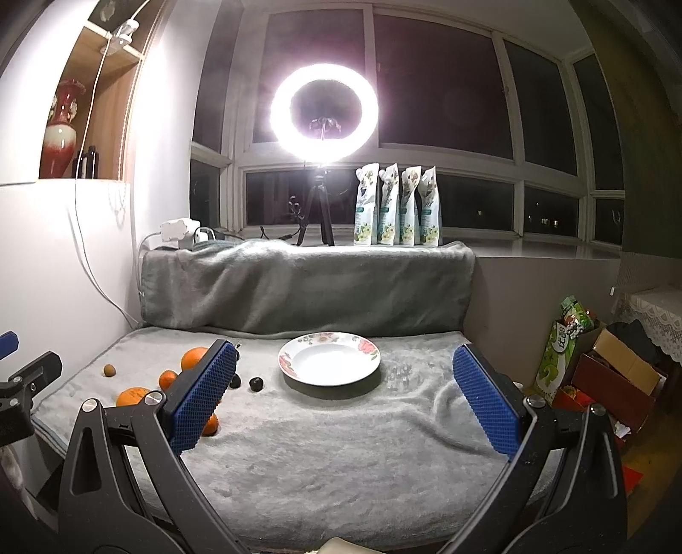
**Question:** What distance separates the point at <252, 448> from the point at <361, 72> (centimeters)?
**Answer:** 157

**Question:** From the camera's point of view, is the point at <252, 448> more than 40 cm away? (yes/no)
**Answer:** no

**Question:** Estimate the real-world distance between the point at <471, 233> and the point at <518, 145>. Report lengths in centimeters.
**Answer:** 66

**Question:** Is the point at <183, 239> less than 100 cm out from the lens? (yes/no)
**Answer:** yes

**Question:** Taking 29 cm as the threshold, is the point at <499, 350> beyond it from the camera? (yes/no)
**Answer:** yes

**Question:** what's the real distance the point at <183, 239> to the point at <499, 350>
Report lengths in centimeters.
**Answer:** 88

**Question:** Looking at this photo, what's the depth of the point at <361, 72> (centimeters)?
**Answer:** 113

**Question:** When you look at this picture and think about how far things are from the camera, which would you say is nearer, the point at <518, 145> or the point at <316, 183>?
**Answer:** point at <316, 183>

